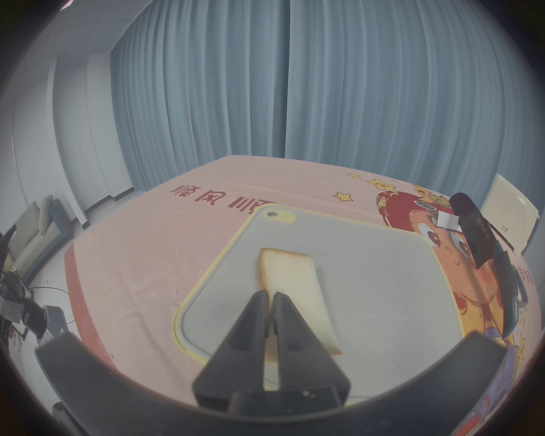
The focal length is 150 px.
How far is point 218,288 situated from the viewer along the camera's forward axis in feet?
0.372

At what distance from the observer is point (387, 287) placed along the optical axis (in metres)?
0.106

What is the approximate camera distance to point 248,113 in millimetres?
854

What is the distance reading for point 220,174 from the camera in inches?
14.17

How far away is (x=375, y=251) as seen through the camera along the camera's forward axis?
0.143m

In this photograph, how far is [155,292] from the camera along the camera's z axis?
0.106m

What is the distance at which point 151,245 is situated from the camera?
0.153 meters

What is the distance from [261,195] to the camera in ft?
0.838

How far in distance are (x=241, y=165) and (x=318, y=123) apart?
640 millimetres

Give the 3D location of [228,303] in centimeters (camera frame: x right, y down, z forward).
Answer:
(-3.4, 6.7, 10.4)

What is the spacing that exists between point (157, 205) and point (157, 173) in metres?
2.048

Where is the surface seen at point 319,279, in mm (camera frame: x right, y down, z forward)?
(42, 53, 121)

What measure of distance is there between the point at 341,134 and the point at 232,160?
70.3 centimetres

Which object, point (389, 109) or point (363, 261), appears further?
point (389, 109)

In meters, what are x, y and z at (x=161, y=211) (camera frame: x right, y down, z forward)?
(-0.191, -0.013, 0.219)

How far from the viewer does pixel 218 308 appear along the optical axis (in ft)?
0.327

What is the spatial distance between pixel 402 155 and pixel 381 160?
0.450 feet

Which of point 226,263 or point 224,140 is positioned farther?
point 224,140

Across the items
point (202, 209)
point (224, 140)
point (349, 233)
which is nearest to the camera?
point (349, 233)

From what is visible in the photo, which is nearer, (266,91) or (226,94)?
(266,91)

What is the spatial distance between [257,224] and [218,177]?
0.219 metres

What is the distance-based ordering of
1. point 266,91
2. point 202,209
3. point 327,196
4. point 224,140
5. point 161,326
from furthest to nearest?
point 224,140 → point 266,91 → point 327,196 → point 202,209 → point 161,326

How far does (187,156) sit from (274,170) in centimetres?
136.3
